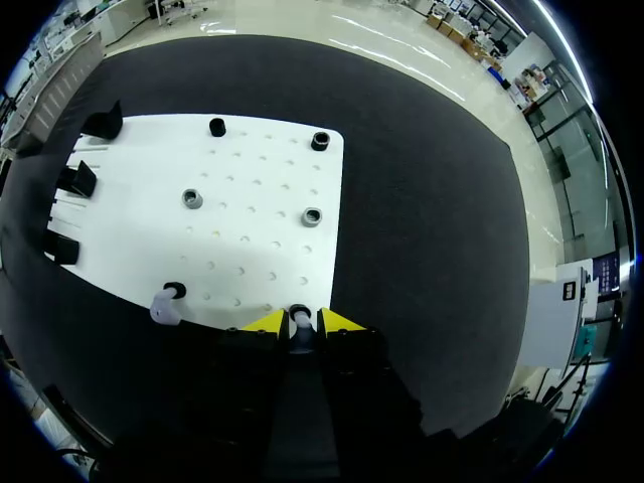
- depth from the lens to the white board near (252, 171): 5.7 inches
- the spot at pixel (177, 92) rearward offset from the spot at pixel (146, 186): 0.9 inches
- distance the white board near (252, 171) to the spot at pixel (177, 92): 5.4 inches
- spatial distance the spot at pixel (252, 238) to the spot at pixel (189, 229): 1.7 inches
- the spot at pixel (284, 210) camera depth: 5.6 inches
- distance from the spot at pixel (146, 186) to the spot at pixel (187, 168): 1.5 inches
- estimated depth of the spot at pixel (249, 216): 5.4 inches
